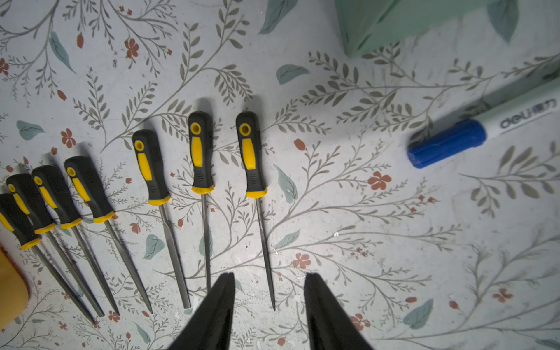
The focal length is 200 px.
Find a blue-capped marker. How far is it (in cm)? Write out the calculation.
Position in the image: (483, 131)
Edge pixels: (482, 113), (493, 137)
Apparent size = √((493 − 482)² + (137 − 113)²) = 26 px
True size ≈ 1.5 cm
Distance from the camera = focal length × true size ÷ apparent size = 200 × 1.5 ÷ 26 = 11.5 cm
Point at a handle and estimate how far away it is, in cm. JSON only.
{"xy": [144, 137], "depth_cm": 16.3}
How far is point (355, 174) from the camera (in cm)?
15.2
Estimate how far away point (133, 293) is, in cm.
22.8
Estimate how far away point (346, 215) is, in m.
0.16
